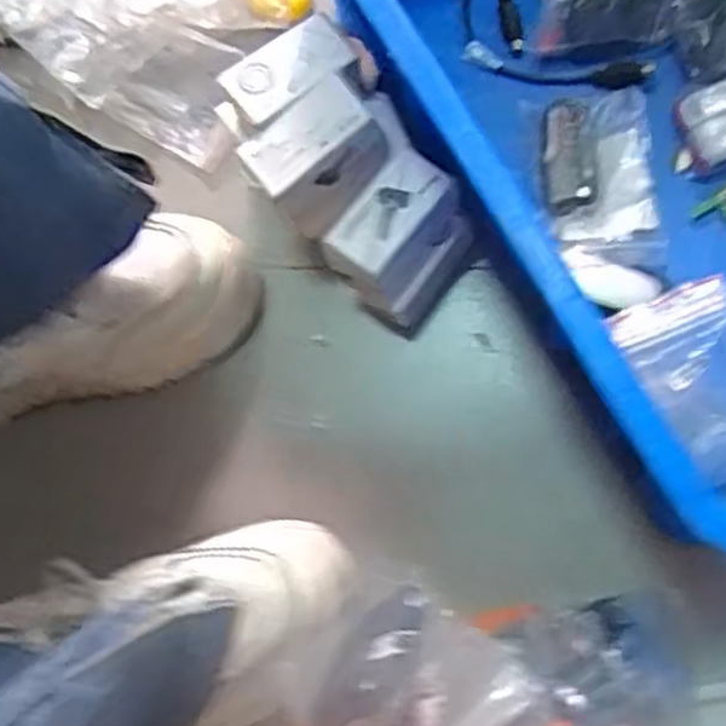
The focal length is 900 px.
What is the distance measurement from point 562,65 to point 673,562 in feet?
1.012

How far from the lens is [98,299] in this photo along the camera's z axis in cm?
51.6

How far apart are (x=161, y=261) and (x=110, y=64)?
0.497 ft

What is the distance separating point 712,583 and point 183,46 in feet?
1.535

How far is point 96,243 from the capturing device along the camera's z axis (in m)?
0.455

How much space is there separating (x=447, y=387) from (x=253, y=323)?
0.399 feet

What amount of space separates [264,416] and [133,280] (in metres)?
0.107

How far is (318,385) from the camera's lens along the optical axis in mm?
559

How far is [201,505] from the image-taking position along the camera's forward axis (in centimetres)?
54.8

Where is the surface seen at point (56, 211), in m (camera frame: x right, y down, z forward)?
(-0.129, -0.068, 0.427)

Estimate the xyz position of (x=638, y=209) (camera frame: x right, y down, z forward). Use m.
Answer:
(0.163, -0.092, 0.508)

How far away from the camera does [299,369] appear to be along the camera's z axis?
562 mm

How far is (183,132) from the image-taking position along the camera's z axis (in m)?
0.610

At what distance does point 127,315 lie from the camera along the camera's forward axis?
1.702 feet

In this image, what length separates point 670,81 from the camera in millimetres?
514

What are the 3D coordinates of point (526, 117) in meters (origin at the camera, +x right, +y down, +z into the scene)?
(0.102, -0.152, 0.539)

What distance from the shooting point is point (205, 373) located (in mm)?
570
